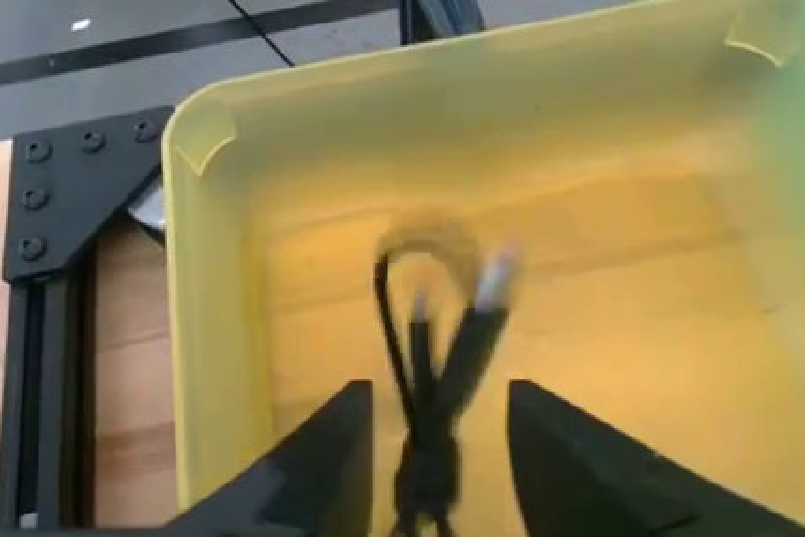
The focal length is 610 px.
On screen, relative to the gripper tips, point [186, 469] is lower.
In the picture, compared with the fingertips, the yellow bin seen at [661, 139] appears higher.
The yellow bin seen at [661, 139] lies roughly 16cm from the fingertips.
